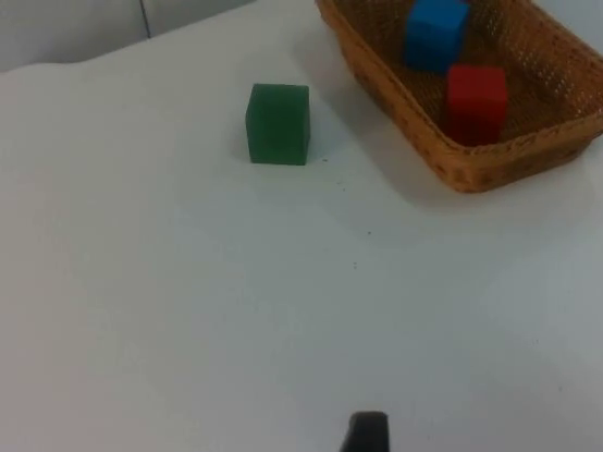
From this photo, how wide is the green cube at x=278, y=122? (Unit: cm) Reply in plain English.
The real width of the green cube at x=278, y=122 is roughly 5.4cm.
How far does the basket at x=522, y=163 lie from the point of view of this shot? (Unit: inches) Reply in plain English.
The basket at x=522, y=163 is at a depth of 21.9in.
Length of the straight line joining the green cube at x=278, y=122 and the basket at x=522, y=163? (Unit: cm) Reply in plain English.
The estimated distance from the basket at x=522, y=163 to the green cube at x=278, y=122 is 20.6cm.
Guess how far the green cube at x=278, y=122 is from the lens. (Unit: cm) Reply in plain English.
From the lens, the green cube at x=278, y=122 is about 55.8cm away.
